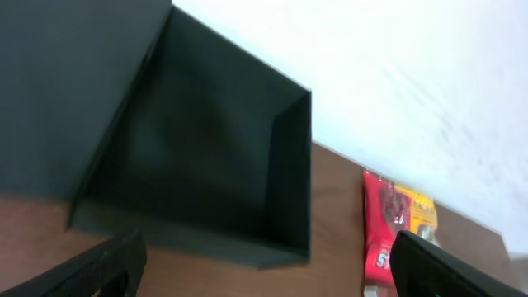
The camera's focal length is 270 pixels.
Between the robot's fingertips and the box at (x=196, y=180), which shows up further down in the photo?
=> The robot's fingertips are further down in the photo.
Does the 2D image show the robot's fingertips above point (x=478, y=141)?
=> No.
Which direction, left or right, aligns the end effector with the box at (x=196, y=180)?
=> For the box at (x=196, y=180), it's left.
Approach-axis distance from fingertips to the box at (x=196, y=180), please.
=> 16.7 cm from the fingertips.
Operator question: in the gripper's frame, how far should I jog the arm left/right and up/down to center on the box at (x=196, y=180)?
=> The gripper should go 7.3 cm to the left and 8.0 cm down.
